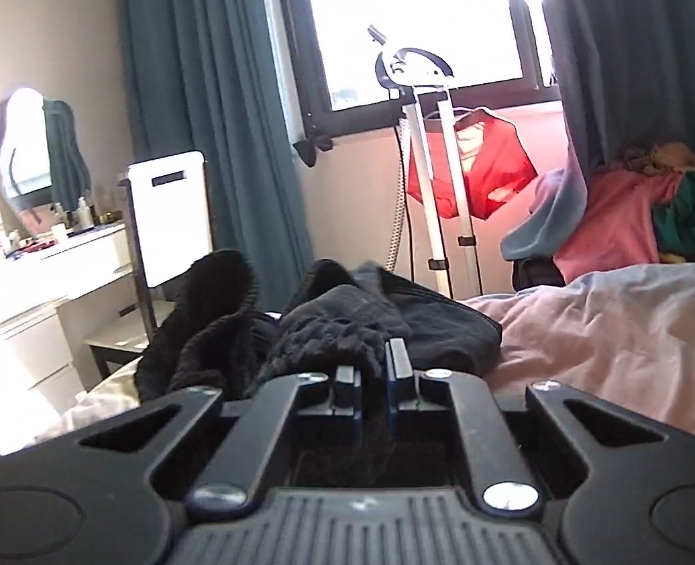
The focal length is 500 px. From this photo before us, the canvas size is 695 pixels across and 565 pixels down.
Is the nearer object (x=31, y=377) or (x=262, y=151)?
(x=31, y=377)

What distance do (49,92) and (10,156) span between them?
357mm

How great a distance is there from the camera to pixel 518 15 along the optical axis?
151.0 centimetres

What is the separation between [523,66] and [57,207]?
1769 mm

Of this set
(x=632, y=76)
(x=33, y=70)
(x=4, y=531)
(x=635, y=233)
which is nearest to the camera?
(x=4, y=531)

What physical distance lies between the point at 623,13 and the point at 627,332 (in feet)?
4.120

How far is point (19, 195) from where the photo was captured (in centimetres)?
145.3

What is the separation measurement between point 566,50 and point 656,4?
393mm

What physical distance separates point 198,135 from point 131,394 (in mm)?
1573

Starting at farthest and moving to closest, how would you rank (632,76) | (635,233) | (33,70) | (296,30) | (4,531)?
(296,30), (33,70), (632,76), (635,233), (4,531)

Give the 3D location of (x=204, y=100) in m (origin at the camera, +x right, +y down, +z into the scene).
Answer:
(-0.579, -0.719, 1.857)

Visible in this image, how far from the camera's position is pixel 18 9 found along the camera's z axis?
54.20 inches

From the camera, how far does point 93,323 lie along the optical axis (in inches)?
66.71

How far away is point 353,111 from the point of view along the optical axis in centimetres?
180.5

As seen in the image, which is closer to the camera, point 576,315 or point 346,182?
point 576,315

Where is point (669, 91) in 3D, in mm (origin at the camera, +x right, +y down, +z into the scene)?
(1002, -574, 1240)

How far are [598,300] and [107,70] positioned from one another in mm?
2081

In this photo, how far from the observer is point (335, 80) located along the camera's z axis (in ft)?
6.065

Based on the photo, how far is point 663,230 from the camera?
1.034 meters

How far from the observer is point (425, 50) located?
1205mm

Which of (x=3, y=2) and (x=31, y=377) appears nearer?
(x=31, y=377)

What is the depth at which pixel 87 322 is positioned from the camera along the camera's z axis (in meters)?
1.646

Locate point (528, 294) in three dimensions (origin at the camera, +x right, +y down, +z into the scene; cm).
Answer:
(22.6, 1.7, 59.9)
